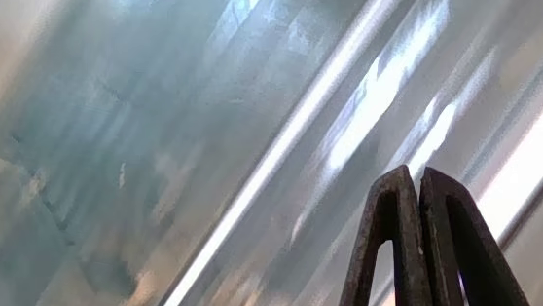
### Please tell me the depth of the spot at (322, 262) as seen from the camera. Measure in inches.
Approx. 15.8 inches.

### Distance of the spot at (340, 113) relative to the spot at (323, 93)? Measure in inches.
Approx. 0.7 inches.

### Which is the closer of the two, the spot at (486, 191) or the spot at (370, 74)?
The spot at (370, 74).

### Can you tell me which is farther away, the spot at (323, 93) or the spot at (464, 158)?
The spot at (464, 158).

